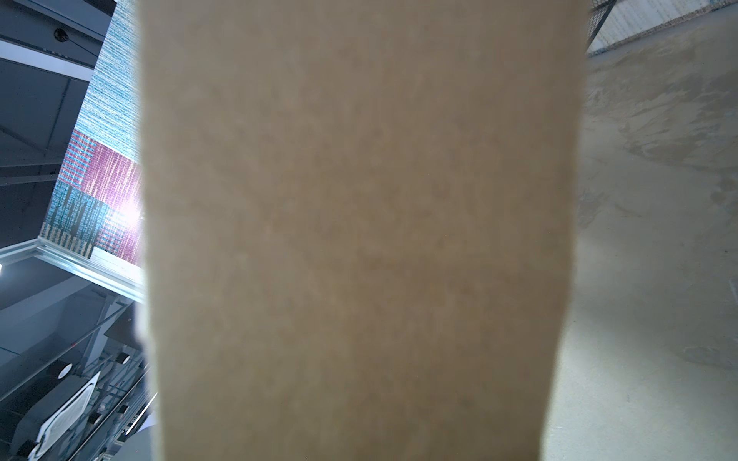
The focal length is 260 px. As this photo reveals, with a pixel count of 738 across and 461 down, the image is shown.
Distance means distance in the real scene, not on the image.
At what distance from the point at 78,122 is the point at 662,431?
1.16m

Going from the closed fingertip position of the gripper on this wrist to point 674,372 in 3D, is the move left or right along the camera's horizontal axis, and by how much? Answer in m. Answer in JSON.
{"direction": "right", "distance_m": 0.250}

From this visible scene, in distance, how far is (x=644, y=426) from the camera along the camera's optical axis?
0.21m

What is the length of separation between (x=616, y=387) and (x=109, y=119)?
108.1 cm

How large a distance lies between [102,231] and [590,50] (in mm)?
1242

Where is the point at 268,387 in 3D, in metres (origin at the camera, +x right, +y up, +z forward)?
(-0.017, -0.027, 0.047)

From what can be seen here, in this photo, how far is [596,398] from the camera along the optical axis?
24.4cm

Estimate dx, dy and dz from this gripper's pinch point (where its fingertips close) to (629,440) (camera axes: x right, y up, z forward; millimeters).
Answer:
(219, -114, 119)

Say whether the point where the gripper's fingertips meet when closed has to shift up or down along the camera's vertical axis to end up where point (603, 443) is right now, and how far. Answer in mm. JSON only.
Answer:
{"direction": "down", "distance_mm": 126}

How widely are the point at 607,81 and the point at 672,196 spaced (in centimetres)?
24.2

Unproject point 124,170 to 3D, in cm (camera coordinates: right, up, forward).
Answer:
(-66.3, 14.7, 71.5)

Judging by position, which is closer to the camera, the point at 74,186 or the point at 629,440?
the point at 629,440

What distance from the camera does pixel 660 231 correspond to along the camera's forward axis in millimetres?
259

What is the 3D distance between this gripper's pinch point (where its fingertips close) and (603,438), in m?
0.28

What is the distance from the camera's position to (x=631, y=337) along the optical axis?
242 millimetres

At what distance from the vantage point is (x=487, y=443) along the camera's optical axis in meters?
0.06

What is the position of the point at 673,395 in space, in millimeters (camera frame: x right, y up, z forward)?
(242, -124, 204)

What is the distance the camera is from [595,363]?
0.842ft

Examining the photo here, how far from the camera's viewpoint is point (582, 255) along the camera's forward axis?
1.040ft

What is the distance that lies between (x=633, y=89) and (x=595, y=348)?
340 mm

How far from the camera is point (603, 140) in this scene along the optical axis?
36.5 centimetres

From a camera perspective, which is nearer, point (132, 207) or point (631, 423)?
point (631, 423)

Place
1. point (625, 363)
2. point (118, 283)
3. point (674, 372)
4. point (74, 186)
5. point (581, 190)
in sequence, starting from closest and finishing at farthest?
point (674, 372) < point (625, 363) < point (581, 190) < point (74, 186) < point (118, 283)

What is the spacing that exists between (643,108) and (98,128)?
3.683ft

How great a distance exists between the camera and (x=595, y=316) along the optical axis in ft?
0.90

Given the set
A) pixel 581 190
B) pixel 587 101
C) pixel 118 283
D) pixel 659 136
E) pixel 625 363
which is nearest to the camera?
pixel 625 363

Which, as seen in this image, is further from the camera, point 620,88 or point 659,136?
point 620,88
